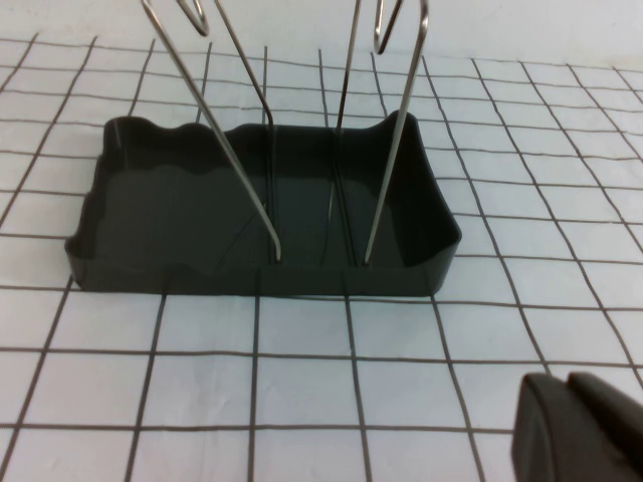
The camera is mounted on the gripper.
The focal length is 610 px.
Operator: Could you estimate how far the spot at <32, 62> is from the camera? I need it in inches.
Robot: Approximately 19.5 in.
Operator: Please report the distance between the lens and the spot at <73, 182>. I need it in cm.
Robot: The spot at <73, 182> sits about 39.1 cm away.
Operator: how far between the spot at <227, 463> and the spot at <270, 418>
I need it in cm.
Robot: About 2.9 cm.
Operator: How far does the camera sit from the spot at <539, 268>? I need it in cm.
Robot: The camera is 39.2 cm from the spot at <539, 268>.
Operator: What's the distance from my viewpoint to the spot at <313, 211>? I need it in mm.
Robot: The spot at <313, 211> sits about 405 mm away.
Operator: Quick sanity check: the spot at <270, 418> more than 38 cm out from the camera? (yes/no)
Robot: no
